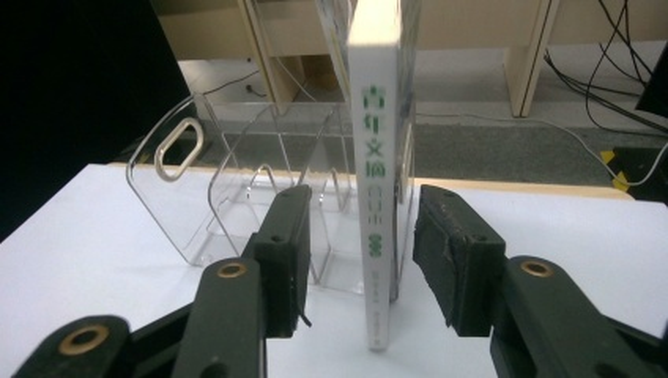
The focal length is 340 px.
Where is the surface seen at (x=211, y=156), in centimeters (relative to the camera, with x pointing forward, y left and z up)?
(44.7, 15.9, 4.3)

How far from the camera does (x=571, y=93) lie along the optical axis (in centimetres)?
163.0

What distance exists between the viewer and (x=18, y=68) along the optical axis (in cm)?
115.4

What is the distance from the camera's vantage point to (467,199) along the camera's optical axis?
400 mm

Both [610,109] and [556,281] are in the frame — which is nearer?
[556,281]

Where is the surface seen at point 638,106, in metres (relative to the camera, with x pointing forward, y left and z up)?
(1.190, -1.067, 0.292)

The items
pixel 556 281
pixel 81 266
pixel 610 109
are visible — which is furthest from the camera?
pixel 610 109

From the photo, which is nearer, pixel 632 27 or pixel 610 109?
pixel 632 27

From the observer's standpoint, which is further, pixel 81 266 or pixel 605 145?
pixel 605 145

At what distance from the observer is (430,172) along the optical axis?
1404mm

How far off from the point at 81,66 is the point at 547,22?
1.81 metres

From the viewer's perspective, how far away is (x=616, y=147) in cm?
131.6

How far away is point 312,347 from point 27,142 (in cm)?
142.6

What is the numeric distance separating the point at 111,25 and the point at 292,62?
85.2 centimetres

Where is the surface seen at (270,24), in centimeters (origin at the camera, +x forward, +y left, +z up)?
(153.4, 28.6, 74.4)

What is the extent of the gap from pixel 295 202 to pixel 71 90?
5.414 feet

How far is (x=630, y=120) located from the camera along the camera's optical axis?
1.44 metres

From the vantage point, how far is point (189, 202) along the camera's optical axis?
15.03 inches

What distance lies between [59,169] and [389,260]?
5.174ft

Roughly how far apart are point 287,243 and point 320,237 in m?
0.28

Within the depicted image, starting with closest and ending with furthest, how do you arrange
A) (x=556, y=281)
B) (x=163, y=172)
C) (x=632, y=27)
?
(x=556, y=281) → (x=163, y=172) → (x=632, y=27)

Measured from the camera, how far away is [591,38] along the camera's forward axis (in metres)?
1.26

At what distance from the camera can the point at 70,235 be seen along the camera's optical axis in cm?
46.0
